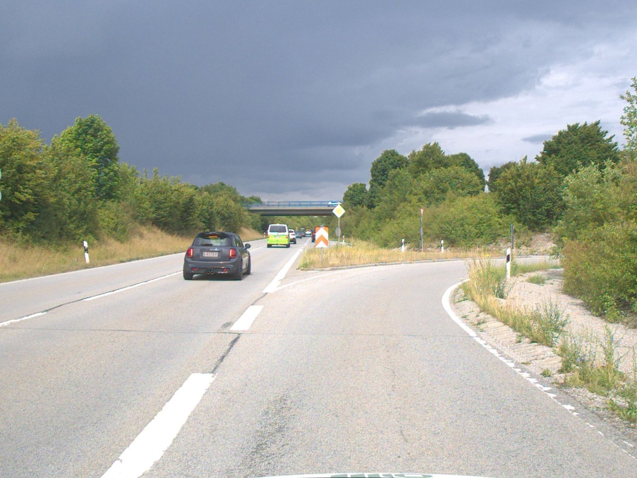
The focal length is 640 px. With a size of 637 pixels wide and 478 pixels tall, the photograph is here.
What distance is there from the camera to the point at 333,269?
24.5 m

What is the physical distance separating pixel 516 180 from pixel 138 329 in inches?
1729

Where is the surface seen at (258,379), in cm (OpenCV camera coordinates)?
(-60, 136, 658)

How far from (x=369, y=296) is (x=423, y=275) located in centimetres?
759

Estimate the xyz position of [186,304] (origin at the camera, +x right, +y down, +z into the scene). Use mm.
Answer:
(-2666, 1263, 13192)

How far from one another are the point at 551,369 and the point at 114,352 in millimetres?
5180

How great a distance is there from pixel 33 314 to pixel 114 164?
35326 mm

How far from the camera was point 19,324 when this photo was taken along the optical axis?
33.3 ft

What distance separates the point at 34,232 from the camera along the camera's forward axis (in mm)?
30861

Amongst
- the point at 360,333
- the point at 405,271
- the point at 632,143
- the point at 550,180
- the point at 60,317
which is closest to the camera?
the point at 360,333

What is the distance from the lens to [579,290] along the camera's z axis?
16788mm

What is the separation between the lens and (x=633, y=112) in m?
13.4

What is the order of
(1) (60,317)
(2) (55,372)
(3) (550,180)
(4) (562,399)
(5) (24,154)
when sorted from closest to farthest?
(4) (562,399) < (2) (55,372) < (1) (60,317) < (5) (24,154) < (3) (550,180)

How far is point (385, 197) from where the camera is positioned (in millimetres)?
78024

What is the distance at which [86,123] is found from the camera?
44.8 meters

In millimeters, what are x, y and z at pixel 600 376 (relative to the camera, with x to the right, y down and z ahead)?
(2843, 1321, 6356)

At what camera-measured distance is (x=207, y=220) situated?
7883cm

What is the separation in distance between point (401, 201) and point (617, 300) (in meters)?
53.1

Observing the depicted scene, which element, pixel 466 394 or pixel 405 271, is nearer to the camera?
pixel 466 394

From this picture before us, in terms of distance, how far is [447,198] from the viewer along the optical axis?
54801 mm

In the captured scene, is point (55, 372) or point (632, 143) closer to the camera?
point (55, 372)

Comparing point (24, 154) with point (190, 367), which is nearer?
point (190, 367)

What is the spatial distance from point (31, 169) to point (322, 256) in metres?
14.1
